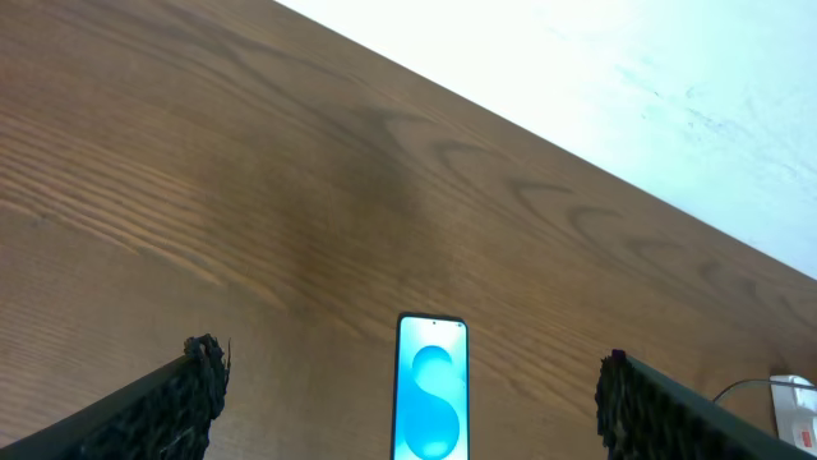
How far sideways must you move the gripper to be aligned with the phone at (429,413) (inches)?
Right by 0.7 in.
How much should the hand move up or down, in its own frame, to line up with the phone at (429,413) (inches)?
Down by 10.0 in.
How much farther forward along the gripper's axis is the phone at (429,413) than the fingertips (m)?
0.203 m.
